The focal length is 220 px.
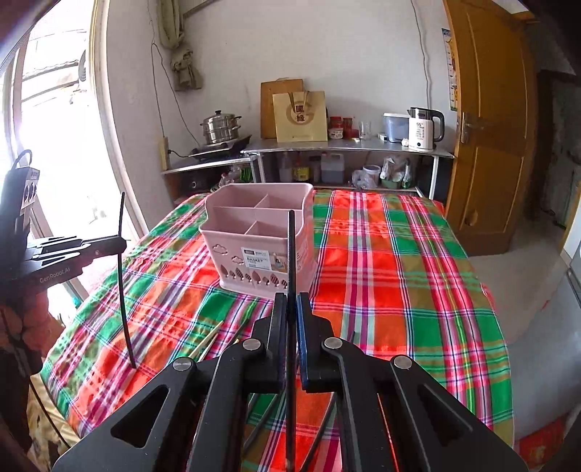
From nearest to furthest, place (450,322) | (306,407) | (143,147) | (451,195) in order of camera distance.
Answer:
(306,407) < (450,322) < (451,195) < (143,147)

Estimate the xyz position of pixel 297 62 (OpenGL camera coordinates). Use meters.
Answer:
(0.058, 1.264, -1.178)

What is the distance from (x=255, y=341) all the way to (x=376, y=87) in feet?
5.445

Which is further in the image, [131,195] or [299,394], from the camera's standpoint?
[131,195]

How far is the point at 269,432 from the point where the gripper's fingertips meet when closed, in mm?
162

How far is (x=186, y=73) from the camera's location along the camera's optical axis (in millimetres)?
1226

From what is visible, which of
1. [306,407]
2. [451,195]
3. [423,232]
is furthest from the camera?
[451,195]

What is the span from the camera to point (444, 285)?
28.8 cm

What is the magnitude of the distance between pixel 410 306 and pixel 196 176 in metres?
1.570

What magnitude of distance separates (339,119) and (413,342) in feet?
4.847

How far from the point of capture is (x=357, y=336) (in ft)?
0.831

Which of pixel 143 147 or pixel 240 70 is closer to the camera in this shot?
pixel 143 147

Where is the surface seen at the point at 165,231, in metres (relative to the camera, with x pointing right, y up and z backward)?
(-0.330, 0.033, -0.533)

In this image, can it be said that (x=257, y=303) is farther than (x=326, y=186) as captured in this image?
No

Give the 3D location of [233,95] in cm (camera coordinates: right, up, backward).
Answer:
(-42.4, 113.1, -139.5)

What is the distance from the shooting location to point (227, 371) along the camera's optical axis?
63mm

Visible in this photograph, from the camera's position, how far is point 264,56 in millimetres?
1184

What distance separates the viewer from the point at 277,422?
17.6cm

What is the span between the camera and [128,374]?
8.37 inches

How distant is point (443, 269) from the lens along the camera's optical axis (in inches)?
12.44

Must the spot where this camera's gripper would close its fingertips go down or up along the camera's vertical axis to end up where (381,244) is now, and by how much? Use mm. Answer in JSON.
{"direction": "up", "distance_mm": 34}

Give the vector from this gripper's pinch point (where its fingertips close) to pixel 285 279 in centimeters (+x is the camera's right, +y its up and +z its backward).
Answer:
(-0.5, -1.2, -16.7)

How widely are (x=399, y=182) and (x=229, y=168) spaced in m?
1.155

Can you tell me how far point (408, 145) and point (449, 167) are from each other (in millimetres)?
282

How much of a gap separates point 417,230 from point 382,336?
27.8 centimetres

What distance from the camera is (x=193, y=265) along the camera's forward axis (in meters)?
0.399

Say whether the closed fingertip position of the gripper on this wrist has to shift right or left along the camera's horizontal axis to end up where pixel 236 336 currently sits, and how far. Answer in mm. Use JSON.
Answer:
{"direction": "left", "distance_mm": 70}
